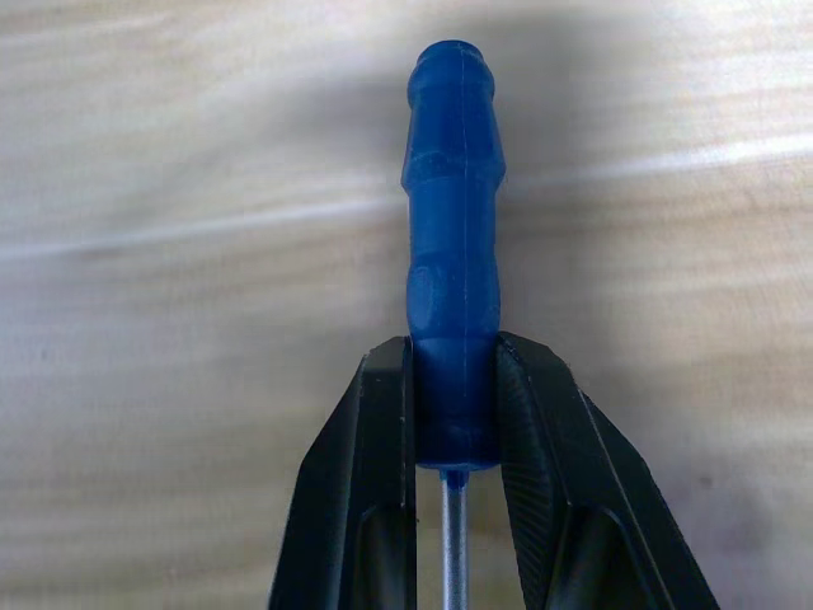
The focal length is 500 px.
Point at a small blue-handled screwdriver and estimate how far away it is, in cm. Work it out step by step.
Position in the image: (452, 299)
Edges: (408, 324), (500, 326)
Size in pixels = sqrt((500 - 408)**2 + (326 - 324)**2) = 92 px
Real size ~ 1.7 cm
Depth = focal length * real size / size in pixels = 500 * 1.7 / 92 = 9.2 cm
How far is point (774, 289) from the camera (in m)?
0.108
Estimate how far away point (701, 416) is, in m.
0.101
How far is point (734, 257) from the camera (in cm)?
11.1
